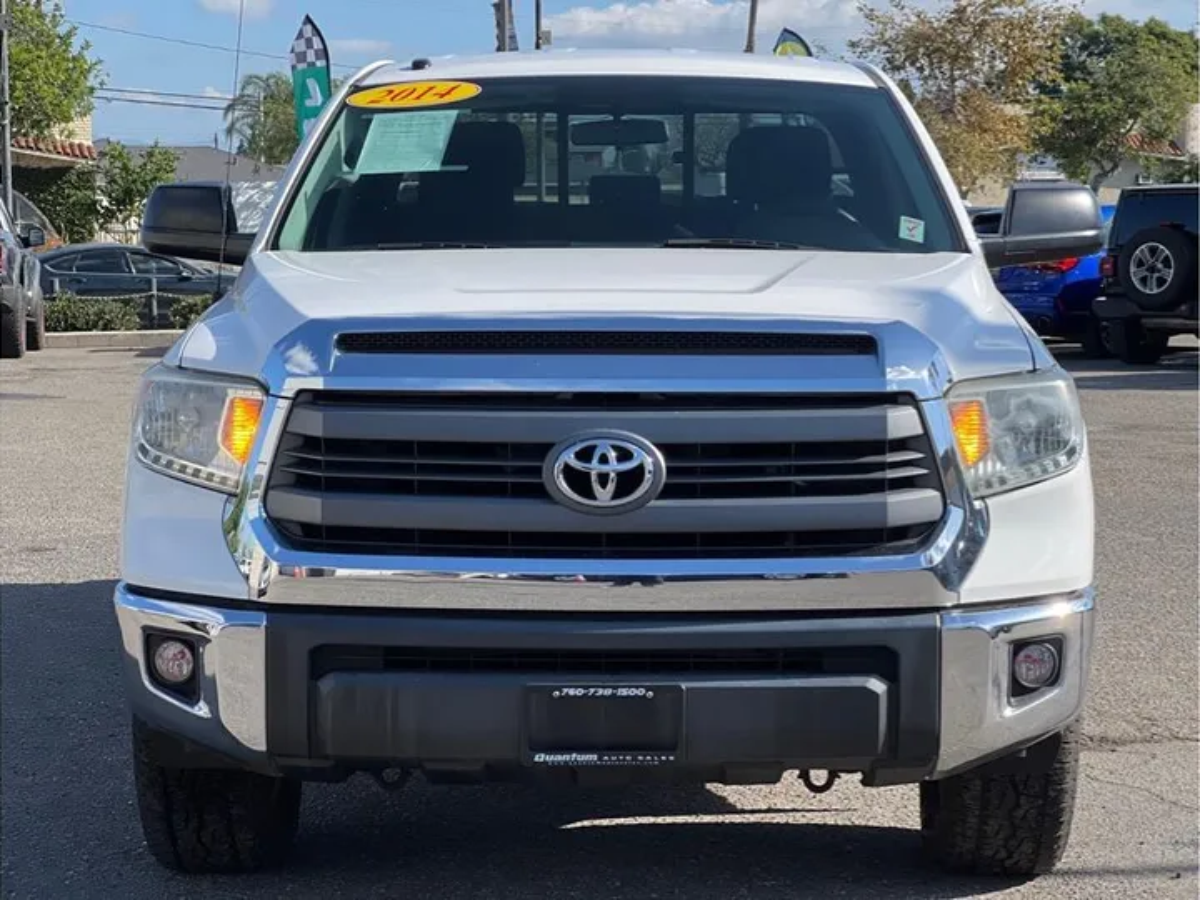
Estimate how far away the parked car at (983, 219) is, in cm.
1832.8
